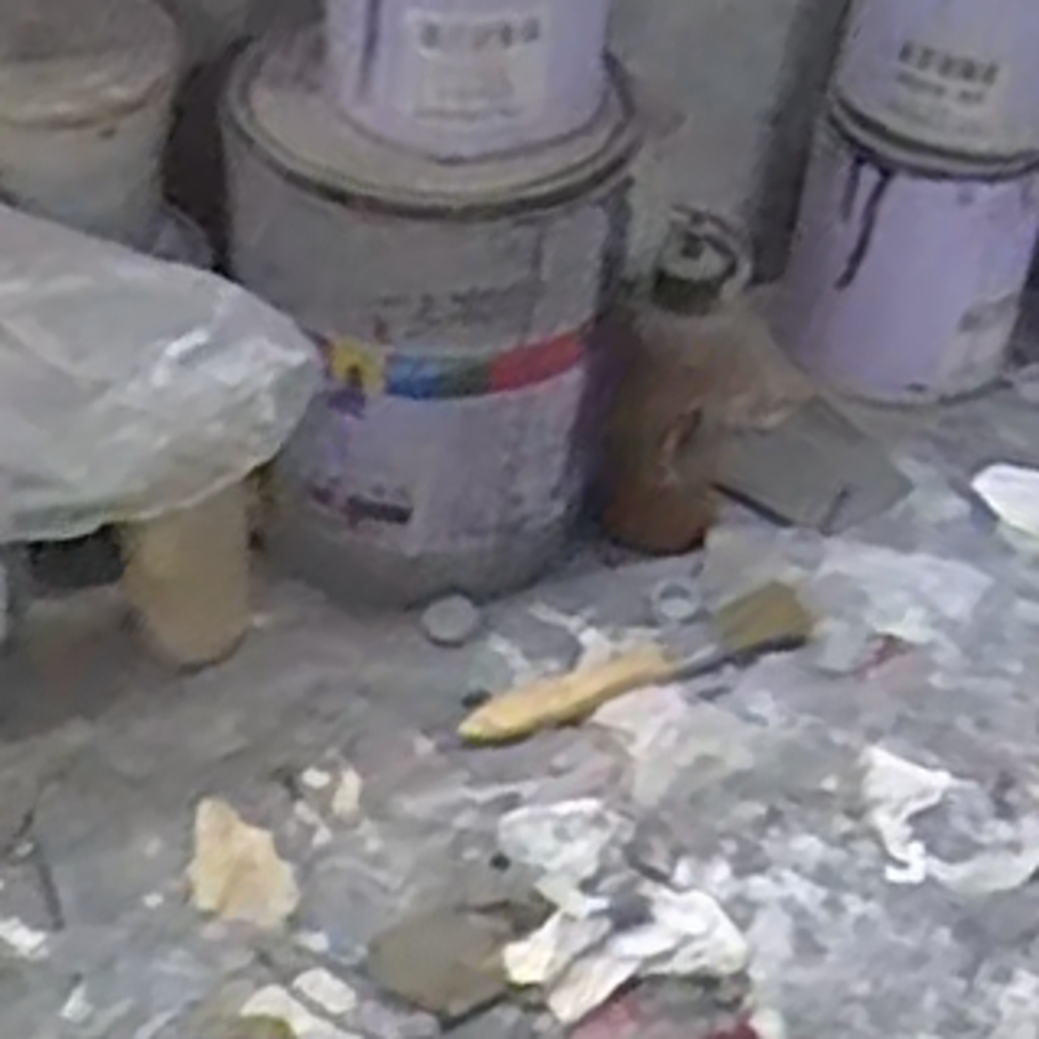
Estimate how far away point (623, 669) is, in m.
0.81
